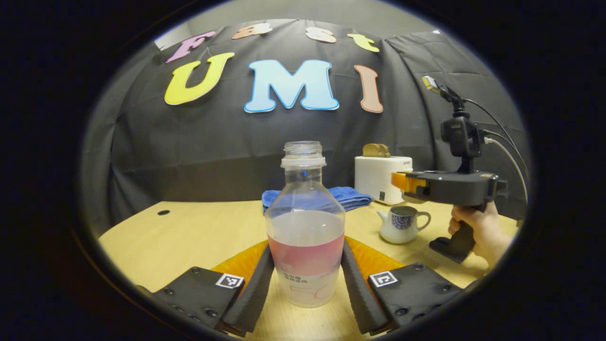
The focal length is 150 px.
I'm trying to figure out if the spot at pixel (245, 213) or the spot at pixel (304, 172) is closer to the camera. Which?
Going with the spot at pixel (304, 172).

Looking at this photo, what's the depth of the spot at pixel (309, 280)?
It's about 0.098 m away.

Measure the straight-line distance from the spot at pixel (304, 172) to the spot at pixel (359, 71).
Somewhere around 0.797 m.

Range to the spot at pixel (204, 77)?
I'd say 0.440 m.

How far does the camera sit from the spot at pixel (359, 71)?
Its depth is about 0.564 m.

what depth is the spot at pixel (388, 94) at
The depth is 0.598 m.

